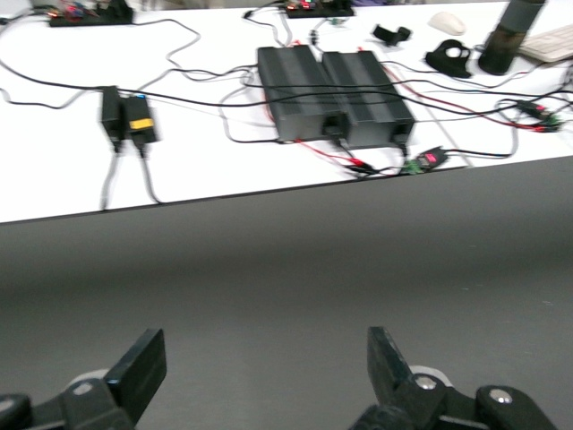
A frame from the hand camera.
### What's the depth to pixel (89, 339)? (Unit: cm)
Roughly 38.9cm from the viewpoint.

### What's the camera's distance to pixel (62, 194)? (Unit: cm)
It's 52.7cm away.

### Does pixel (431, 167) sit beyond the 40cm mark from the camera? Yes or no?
Yes

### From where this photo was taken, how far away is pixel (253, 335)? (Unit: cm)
I'd estimate 40.2cm.

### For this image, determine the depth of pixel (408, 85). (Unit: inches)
About 30.2in.

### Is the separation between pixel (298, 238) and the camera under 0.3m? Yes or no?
No

